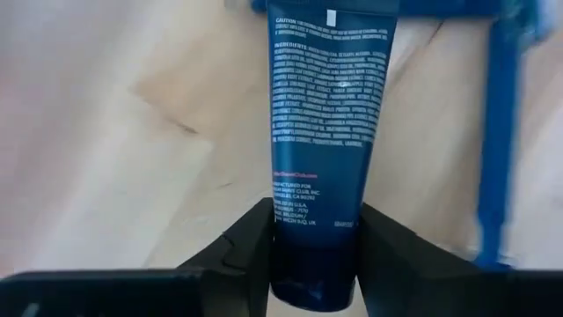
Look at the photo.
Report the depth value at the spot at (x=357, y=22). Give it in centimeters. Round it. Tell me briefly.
I'd say 8 centimetres.
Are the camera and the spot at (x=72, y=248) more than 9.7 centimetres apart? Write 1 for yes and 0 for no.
1
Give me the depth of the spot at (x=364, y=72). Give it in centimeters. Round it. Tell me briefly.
It's roughly 8 centimetres from the lens.
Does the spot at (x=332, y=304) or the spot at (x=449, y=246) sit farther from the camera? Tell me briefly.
The farther one is the spot at (x=449, y=246).
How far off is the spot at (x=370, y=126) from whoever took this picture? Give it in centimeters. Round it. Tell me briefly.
Close to 8 centimetres.
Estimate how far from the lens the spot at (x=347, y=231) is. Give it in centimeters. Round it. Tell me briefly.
Around 8 centimetres.
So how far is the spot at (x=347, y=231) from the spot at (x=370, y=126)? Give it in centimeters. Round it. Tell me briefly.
Just about 3 centimetres.
